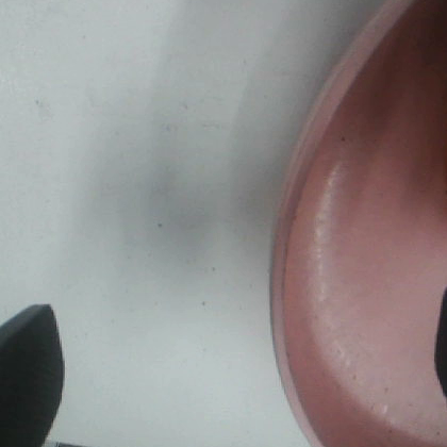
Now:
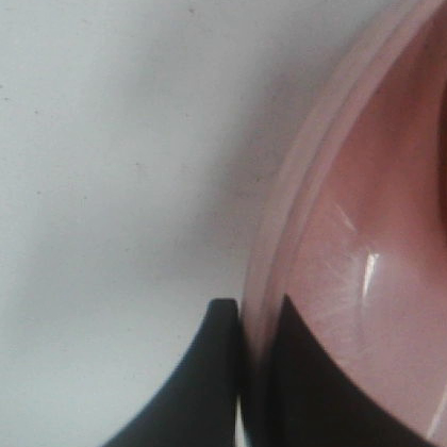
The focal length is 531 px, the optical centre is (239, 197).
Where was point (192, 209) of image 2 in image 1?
[105, 150]
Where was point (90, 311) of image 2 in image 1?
[16, 272]
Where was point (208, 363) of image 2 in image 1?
on the gripper
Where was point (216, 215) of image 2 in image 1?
[136, 155]
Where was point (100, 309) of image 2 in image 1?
[26, 269]
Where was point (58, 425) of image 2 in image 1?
hidden
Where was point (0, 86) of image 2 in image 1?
out of view
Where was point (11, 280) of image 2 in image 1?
out of view
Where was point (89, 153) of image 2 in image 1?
out of view
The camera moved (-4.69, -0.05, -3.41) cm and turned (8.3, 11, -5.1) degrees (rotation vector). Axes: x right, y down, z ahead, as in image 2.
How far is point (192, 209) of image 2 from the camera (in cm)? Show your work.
Same point in image 1: (105, 150)
Lens distortion: small
Without the rotation = (105, 150) rotated by (-8.3, -11, 5.1) degrees = (-8, 209)
Disparity in x = -8 - 192 = -200 px
Pixels from centre = -8 - 239 = -247 px
Depth = (focal length * move right - pixels from centre * move ahead) / disparity = (531 * (-4.69) - (-247) * (-3.41)) / (-200) = (-2490.39 - 842.27) / (-200) = -3332.66 / (-200) = 16.7 cm
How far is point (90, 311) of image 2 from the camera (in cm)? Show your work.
Same point in image 1: (16, 272)
Lens distortion: small
Without the rotation = (16, 272) rotated by (-8.3, -11, 5.1) degrees = (-137, 338)
Disparity in x = -137 - 90 = -227 px
Pixels from centre = -137 - 239 = -376 px
Depth = (focal length * move right - pixels from centre * move ahead) / disparity = (531 * (-4.69) - (-376) * (-3.41)) / (-227) = (-2490.39 - 1282.16) / (-227) = -3772.55 / (-227) = 16.6 cm
